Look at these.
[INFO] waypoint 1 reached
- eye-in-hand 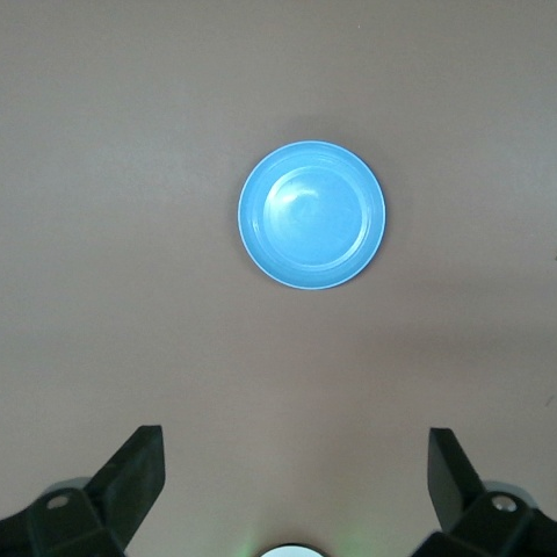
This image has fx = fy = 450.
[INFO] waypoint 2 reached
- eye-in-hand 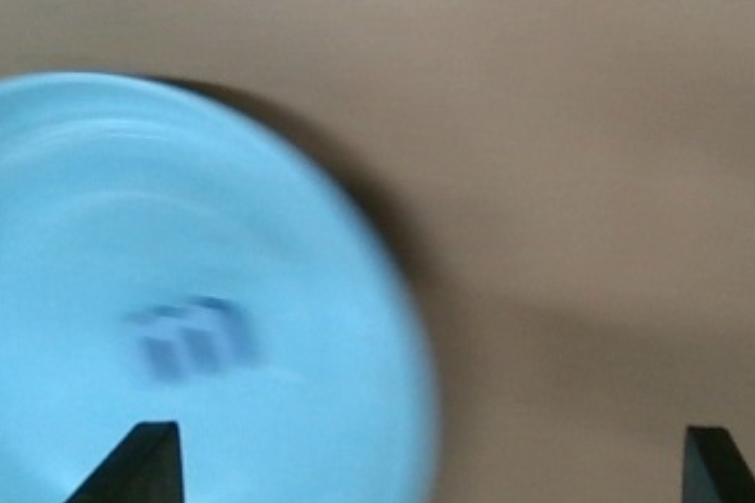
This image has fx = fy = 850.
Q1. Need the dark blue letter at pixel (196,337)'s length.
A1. 3.8 cm.

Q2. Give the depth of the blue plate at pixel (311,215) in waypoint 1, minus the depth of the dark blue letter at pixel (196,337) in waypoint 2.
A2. 35.8 cm.

